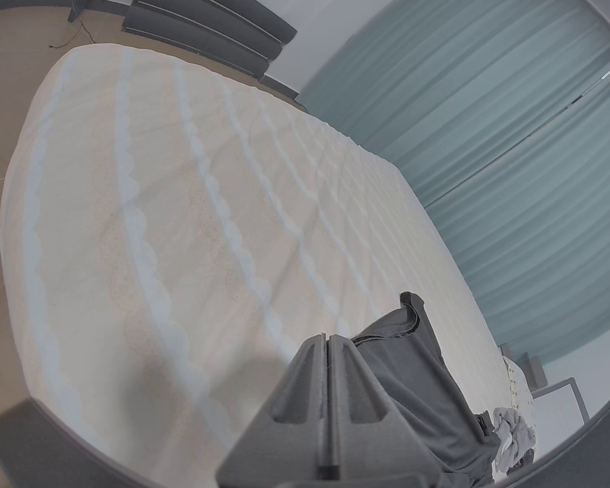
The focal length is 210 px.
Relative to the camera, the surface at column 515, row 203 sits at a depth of 0.981 meters.
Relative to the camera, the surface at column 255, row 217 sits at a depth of 0.212 meters.
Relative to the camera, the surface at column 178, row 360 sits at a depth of 0.113 meters.
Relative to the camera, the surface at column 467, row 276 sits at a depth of 1.260 meters.
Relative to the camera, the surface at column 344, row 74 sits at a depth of 1.534 meters.
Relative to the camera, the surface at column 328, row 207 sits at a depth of 0.321 meters.
